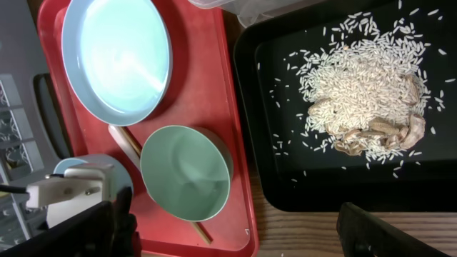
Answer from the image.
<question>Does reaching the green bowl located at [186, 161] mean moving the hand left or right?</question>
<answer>Relative to the gripper, the green bowl located at [186, 161] is on the left.</answer>
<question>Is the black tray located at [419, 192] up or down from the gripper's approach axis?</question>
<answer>In the gripper frame, pointing straight at the black tray located at [419, 192] requires the gripper to move down.</answer>
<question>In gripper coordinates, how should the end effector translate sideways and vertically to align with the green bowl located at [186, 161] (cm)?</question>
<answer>Aligning the claw with the green bowl located at [186, 161] in the gripper's own frame takes 5.5 cm left and 10.1 cm down.</answer>
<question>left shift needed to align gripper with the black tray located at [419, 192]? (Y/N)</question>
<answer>N.</answer>
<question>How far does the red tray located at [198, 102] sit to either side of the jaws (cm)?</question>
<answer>Lining my fingers up with the red tray located at [198, 102] takes a sideways move of 3.6 cm left.</answer>
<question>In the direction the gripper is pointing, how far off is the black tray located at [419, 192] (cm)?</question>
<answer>Projected onto the approach axis, the distance from the fingertips to the black tray located at [419, 192] comes to 9.9 cm.</answer>
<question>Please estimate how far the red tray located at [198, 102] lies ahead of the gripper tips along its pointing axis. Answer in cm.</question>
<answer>For the fingertips to be even with the red tray located at [198, 102], the arm must advance 20.6 cm.</answer>
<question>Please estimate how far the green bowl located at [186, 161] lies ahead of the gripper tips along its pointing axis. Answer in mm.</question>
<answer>The axial distance from the jaws to the green bowl located at [186, 161] is 195 mm.</answer>
